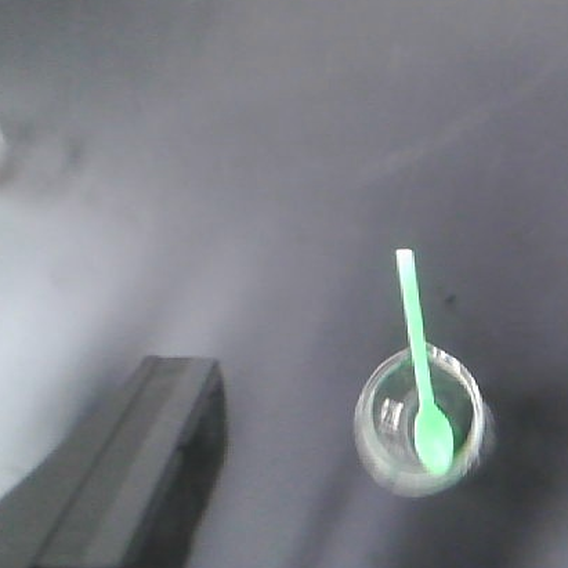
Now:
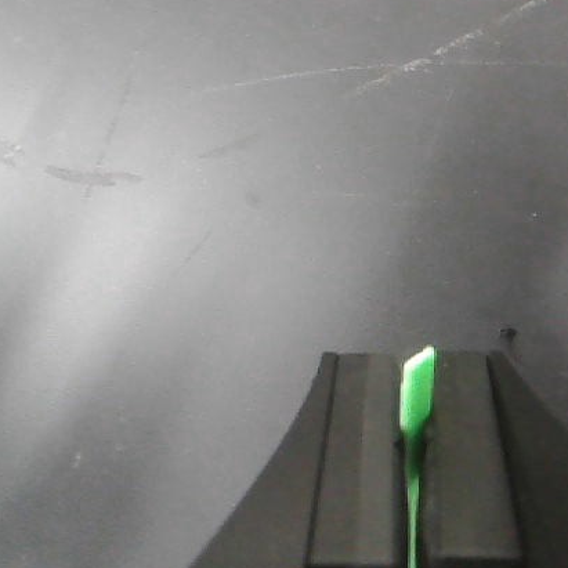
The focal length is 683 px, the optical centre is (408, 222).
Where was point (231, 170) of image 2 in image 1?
[277, 210]
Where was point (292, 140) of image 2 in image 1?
[313, 191]
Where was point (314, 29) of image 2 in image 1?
[325, 129]
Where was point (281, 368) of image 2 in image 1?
[310, 319]
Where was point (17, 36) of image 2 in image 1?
[138, 139]
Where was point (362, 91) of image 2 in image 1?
[354, 162]
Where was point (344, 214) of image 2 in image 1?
[345, 231]
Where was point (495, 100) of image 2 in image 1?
[430, 164]
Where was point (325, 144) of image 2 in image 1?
[333, 192]
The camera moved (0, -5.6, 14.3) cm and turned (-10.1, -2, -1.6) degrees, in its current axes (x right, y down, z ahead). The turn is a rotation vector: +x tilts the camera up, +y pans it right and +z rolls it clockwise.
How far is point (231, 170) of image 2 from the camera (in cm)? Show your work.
In image 1: (277, 210)
Lens distortion: small
Corrected for the turn = (277, 210) rotated by (10.1, 2, 1.6) degrees = (301, 85)
Disparity in y = 85 - 170 = -85 px
Pixels from centre = 85 - 222 = -137 px
Depth = (focal length * move down - pixels from centre * move ahead) / disparity = (683 * (-5.6) - (-137) * 14.3) / (-85) = (-3824.8 - (-1959.1)) / (-85) = -1865.7 / (-85) = 21.9 cm
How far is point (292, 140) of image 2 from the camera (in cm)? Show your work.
In image 1: (313, 191)
Lens distortion: small
Corrected for the turn = (313, 191) rotated by (10.1, 2, 1.6) degrees = (338, 66)
Disparity in y = 66 - 140 = -74 px
Pixels from centre = 66 - 222 = -156 px
Depth = (focal length * move down - pixels from centre * move ahead) / disparity = (683 * (-5.6) - (-156) * 14.3) / (-74) = (-3824.8 - (-2230.8)) / (-74) = -1594 / (-74) = 21.5 cm
